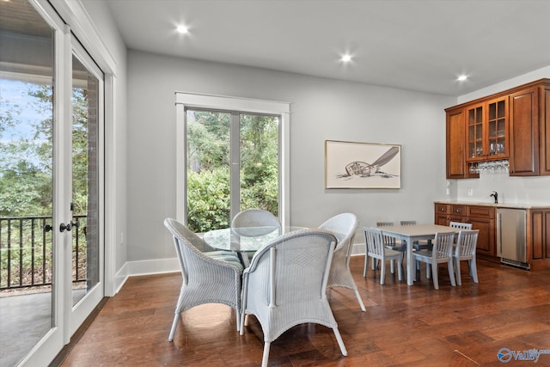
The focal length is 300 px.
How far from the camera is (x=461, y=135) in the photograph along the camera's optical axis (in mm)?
5320

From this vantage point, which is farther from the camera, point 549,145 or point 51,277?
point 549,145

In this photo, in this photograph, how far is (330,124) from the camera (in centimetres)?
488

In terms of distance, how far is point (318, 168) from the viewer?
4.79 metres

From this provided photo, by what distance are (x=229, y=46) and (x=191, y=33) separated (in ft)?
1.66

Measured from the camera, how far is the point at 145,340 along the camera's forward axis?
2.21m

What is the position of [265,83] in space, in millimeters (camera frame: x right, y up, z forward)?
(-134, 1483, 4516)

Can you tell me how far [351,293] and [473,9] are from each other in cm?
309

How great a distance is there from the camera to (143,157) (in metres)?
3.90

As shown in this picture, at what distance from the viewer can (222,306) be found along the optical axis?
286 centimetres

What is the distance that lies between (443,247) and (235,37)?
3.41 meters

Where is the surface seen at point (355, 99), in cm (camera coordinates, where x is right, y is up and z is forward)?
(133, 140, 504)

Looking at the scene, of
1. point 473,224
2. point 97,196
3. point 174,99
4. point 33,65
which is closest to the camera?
point 33,65

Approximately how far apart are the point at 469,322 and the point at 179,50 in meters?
4.24

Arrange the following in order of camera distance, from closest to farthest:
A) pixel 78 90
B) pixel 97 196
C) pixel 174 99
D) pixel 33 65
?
pixel 33 65
pixel 78 90
pixel 97 196
pixel 174 99

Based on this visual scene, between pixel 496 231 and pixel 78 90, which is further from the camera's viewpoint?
pixel 496 231

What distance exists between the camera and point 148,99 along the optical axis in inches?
155

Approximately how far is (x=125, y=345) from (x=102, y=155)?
1826 millimetres

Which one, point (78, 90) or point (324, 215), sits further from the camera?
point (324, 215)

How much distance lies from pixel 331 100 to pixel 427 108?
1.98 m

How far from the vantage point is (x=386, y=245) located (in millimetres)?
4031

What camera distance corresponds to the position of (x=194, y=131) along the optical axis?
4.23 m

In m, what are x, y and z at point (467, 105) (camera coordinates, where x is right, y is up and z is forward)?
(3.29, 1.34, 5.21)
